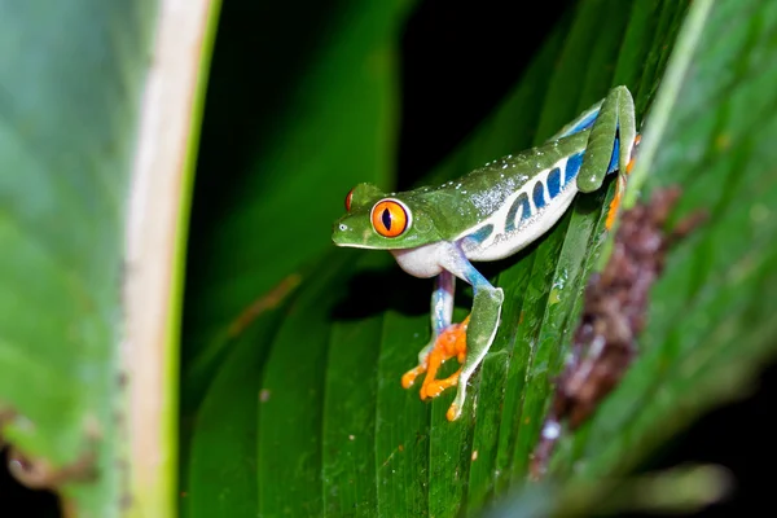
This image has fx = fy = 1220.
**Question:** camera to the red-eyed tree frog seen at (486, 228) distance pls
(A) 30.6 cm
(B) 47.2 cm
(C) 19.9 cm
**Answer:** (C)

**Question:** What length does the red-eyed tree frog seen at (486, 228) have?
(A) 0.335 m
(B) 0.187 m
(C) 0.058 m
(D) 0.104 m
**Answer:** (C)

